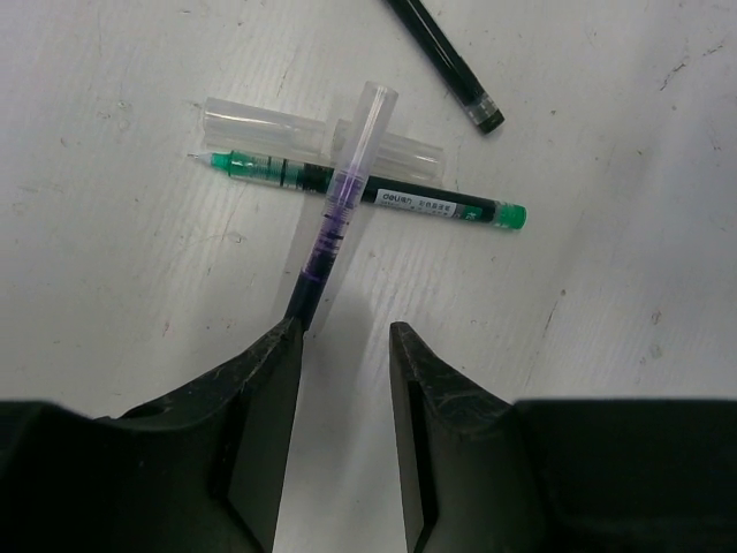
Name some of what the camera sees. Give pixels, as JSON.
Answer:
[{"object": "loose clear cap", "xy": [259, 120]}]

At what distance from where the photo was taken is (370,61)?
16.3 cm

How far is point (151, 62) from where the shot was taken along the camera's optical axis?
0.15 meters

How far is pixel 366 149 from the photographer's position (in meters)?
0.15

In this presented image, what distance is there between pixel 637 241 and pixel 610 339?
43mm

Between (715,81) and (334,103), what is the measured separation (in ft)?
0.54

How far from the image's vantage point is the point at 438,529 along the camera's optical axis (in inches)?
2.90

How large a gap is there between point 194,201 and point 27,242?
0.06 m

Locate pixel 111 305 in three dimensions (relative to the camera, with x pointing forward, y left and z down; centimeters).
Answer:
(15.5, 8.6, 0.9)

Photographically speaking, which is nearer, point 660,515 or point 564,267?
point 660,515

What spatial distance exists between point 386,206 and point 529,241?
6.2 cm

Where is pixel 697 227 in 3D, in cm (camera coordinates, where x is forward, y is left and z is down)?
(19.6, -14.8, -2.3)

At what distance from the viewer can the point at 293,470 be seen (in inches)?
6.83

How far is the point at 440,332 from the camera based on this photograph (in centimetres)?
17.9

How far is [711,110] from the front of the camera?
7.54 inches

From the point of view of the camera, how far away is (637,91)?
184 millimetres

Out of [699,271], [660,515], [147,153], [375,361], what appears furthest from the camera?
[699,271]

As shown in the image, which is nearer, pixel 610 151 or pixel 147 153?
pixel 147 153
